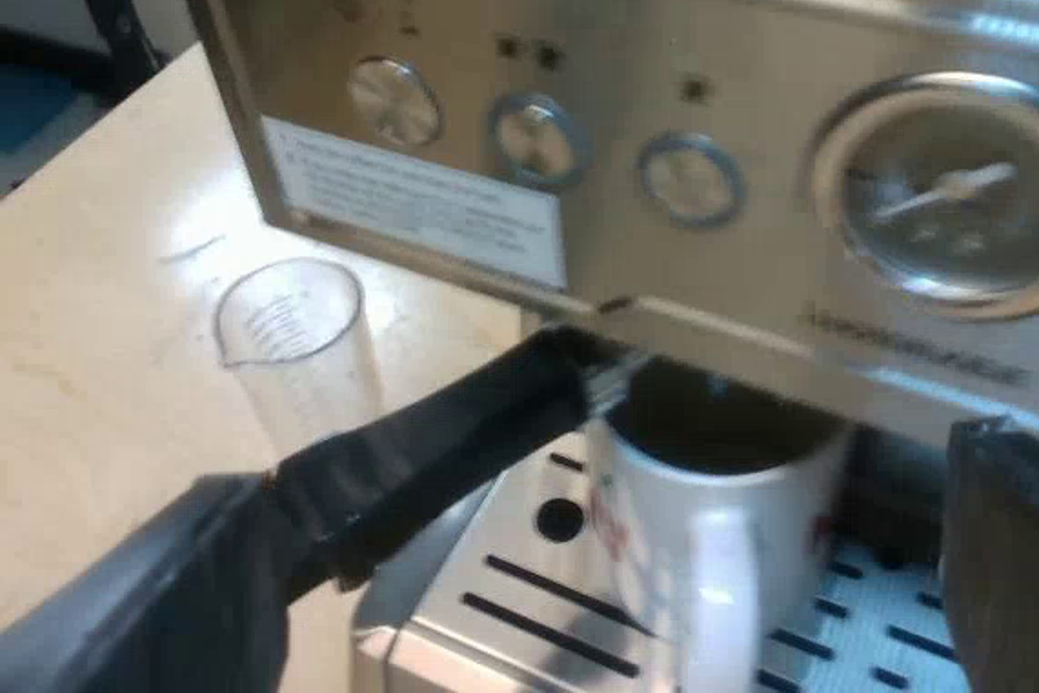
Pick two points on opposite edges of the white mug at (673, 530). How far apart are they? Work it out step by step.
Real size ≈ 7.3 cm
Endpoints: (589, 508), (816, 568)
Size in the image = √((816 − 589)² + (568 − 508)²) = 235 px
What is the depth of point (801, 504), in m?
0.31
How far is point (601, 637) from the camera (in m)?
0.36
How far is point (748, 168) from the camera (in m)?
0.18
